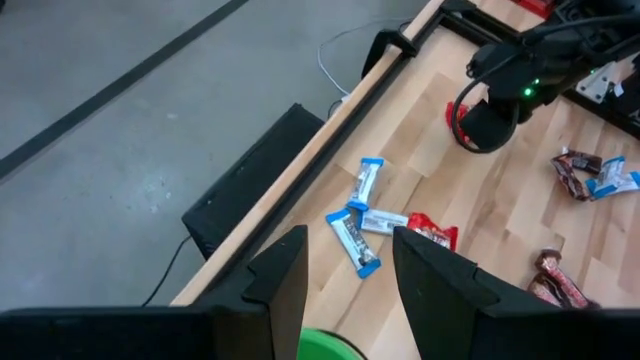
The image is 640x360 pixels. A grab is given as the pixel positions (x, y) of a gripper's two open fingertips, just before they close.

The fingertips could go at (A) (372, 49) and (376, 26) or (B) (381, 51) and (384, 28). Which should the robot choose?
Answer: B

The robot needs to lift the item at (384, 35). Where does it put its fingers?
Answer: [[383, 50], [424, 38]]

